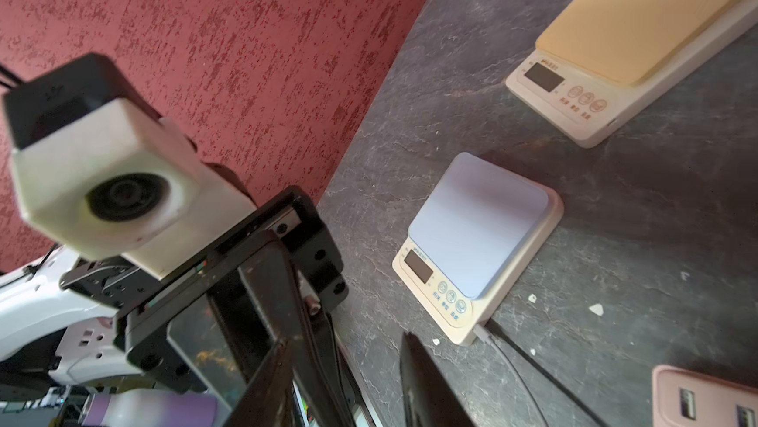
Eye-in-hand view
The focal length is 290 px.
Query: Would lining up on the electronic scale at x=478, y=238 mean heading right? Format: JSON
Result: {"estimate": true}
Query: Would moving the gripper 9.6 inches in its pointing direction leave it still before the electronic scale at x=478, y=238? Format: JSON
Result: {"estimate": false}
